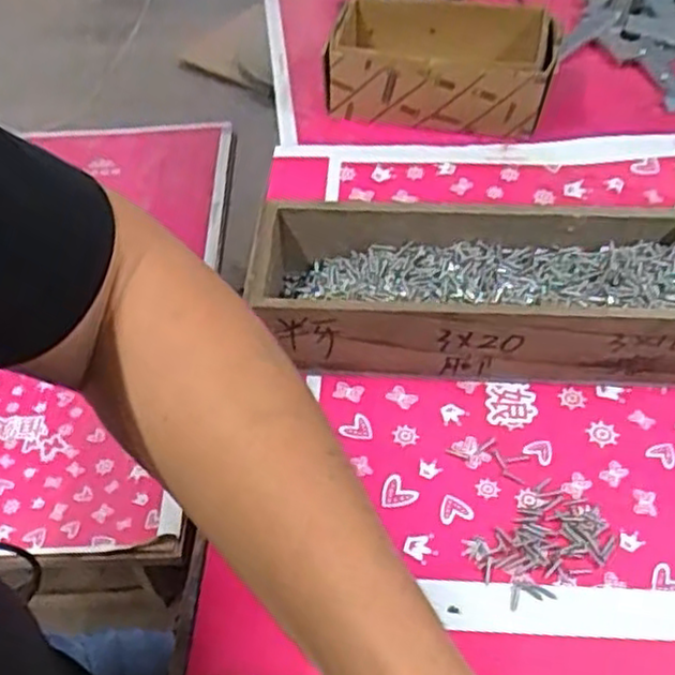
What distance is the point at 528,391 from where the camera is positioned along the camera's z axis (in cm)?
49.8

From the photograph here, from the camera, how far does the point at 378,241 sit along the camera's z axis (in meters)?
0.539

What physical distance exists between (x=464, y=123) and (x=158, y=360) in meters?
0.477

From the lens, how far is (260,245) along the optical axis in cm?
56.3

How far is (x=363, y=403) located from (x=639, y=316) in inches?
6.77

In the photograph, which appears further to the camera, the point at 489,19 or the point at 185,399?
the point at 489,19

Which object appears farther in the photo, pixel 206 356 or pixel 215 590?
pixel 215 590

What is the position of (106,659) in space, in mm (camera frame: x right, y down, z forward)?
(-149, 207, 468)

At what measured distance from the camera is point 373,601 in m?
0.233

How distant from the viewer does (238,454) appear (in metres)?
0.275

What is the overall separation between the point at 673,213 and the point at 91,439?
22.92 inches

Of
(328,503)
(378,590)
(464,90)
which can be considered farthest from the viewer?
(464,90)

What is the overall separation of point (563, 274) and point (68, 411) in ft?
1.818

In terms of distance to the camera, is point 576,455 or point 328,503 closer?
point 328,503

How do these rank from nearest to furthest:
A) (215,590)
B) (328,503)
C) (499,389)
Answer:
(328,503), (215,590), (499,389)

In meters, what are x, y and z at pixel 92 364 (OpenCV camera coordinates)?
(-0.102, 0.012, 0.320)

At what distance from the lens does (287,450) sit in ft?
0.908

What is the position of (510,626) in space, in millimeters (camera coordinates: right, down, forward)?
(91, 151, 387)

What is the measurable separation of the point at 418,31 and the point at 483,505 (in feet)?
1.632

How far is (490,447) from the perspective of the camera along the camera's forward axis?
46.8 centimetres

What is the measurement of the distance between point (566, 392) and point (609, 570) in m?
0.127

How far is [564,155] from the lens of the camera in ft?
2.139

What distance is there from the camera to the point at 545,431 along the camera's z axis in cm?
47.6
